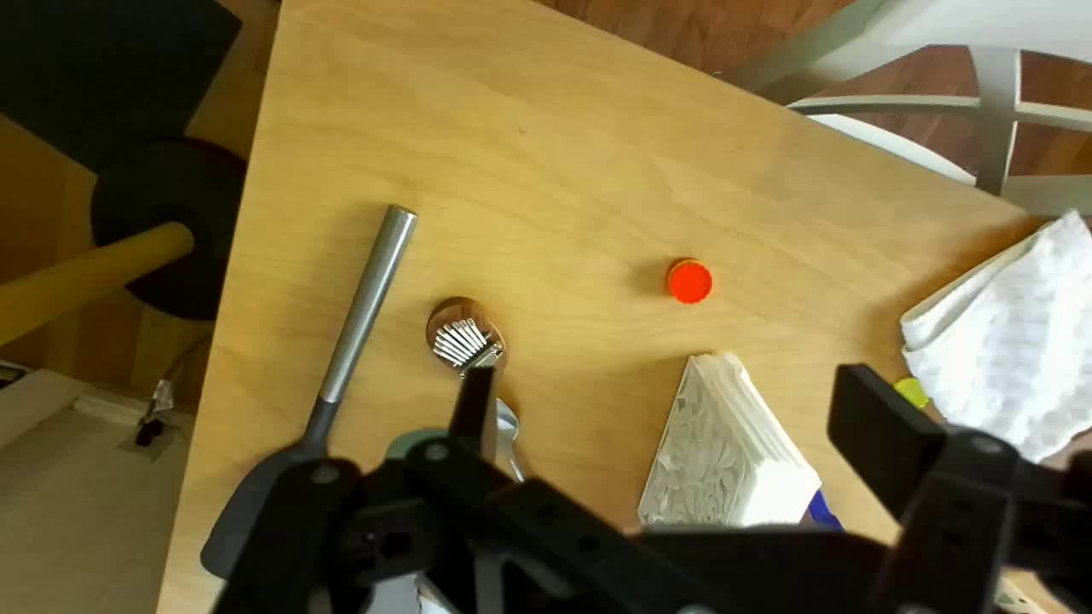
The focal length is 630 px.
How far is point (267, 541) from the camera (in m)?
0.092
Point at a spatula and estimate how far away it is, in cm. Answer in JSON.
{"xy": [320, 422], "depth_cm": 49.5}
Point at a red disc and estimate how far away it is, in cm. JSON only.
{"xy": [690, 281], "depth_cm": 47.6}
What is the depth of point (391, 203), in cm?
46.5
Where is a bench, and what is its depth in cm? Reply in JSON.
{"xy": [554, 171], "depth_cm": 45.8}
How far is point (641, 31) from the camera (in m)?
1.211
